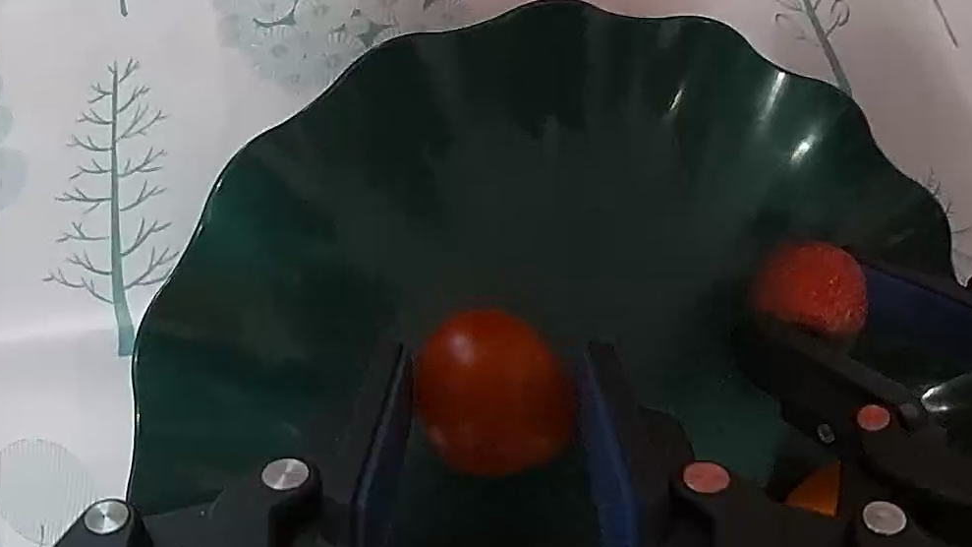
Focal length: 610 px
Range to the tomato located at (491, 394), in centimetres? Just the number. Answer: 11.0
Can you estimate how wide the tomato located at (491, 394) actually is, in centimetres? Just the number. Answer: 3.1
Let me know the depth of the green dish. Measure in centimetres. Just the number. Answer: 16.1
